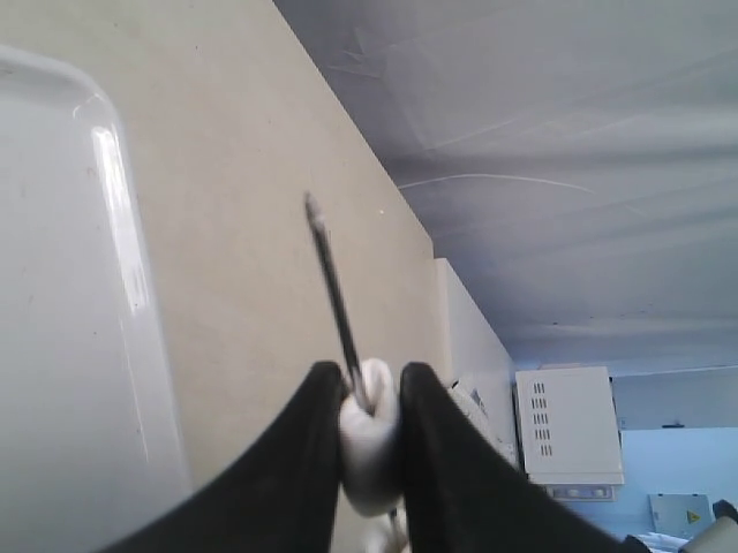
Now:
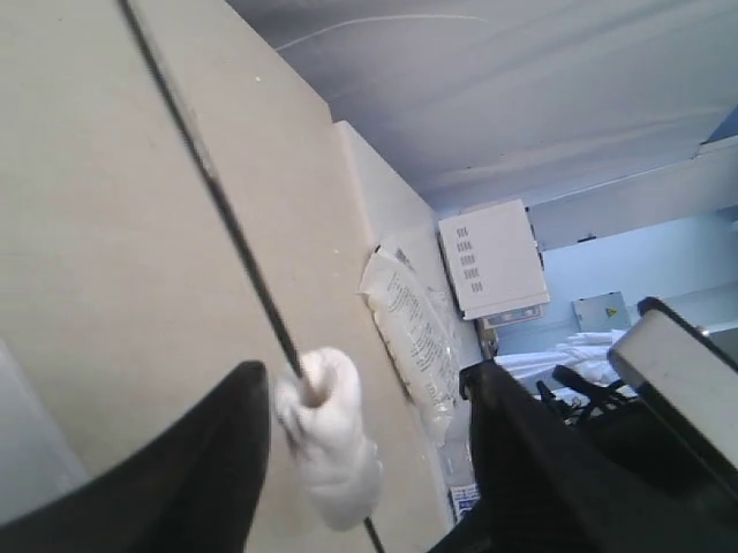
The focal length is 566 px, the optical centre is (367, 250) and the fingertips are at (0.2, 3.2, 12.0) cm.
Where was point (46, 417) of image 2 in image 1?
[183, 461]
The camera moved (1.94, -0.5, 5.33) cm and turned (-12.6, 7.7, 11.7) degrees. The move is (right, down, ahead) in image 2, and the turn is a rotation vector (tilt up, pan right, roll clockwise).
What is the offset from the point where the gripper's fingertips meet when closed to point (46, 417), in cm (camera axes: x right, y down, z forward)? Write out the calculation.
Match in image 1: (183, 461)
Lens distortion: small
Corrected for the turn = (183, 461) rotated by (12.6, -7.7, -11.7) degrees = (144, 375)
Parallax in x = 144 - 46 = 98 px
Pixels from centre = 144 - 367 = -223 px
Depth = (focal length × move right - pixels from centre × move ahead) / parallax = (566 × 1.94 - (-223) × 5.33) / 98 = (1098.04 - (-1188.59)) / 98 = 2286.63 / 98 = 23.3 cm
Right of the camera ≈ -13.0 cm
Down from the camera ≈ 6.8 cm
Offset = (right, down, depth) - fingertips = (-13.0, 6.8, 23.3) - (0.2, 3.2, 12.0) = (-13.2, 3.6, 11.3) cm
Between the fingers? no
